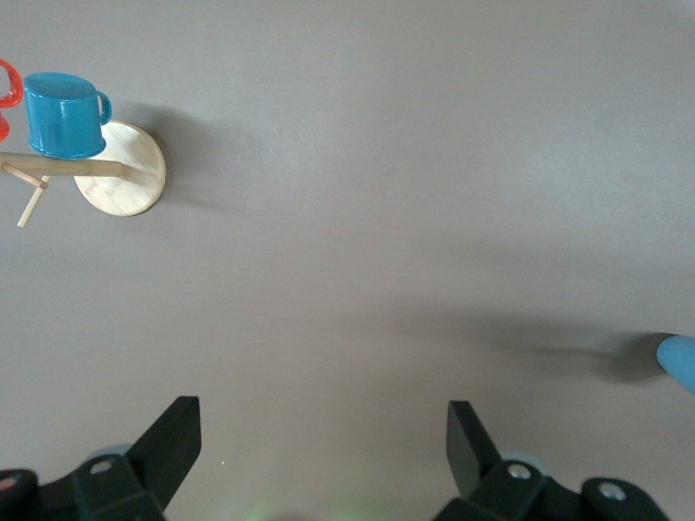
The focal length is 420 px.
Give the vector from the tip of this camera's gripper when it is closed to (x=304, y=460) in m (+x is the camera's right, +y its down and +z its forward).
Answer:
(-0.064, 0.252, 0.509)

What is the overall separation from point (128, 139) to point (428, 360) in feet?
1.741

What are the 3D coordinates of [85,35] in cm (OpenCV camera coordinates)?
(-35.8, -31.0, 56.3)

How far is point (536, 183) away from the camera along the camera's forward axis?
57.8 centimetres

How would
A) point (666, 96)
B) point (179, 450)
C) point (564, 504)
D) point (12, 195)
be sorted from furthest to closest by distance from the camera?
point (12, 195) → point (666, 96) → point (179, 450) → point (564, 504)

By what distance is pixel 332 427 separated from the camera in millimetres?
660

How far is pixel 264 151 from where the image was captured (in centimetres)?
58.3

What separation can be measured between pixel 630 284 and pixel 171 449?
657mm

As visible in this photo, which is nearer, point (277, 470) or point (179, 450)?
point (179, 450)

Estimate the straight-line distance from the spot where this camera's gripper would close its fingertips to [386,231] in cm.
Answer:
45.2

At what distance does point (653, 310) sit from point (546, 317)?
153mm

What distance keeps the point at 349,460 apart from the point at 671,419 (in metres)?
0.499

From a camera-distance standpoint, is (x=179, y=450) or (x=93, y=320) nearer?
(x=179, y=450)

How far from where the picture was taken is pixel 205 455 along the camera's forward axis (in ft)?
2.227

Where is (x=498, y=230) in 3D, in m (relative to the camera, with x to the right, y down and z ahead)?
(0.209, -0.049, 0.592)

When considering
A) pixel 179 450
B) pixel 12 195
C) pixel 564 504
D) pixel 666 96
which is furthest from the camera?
pixel 12 195

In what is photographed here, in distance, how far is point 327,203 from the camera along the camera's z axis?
594 mm

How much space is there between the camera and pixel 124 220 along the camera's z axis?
610 mm

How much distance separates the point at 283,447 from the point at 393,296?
0.304 metres

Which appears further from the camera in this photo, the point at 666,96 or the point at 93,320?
the point at 93,320

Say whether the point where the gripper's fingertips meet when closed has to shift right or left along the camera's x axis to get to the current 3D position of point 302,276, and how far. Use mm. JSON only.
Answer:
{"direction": "left", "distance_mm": 60}

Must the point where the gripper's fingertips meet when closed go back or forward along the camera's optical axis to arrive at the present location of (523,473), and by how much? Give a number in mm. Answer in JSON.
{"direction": "back", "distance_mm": 61}

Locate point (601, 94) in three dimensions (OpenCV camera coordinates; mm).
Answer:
(331, -225, 552)

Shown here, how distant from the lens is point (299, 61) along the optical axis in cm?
55.9

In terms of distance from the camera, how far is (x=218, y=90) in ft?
1.869

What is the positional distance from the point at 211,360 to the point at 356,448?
0.268 m

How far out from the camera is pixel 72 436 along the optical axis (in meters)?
0.682
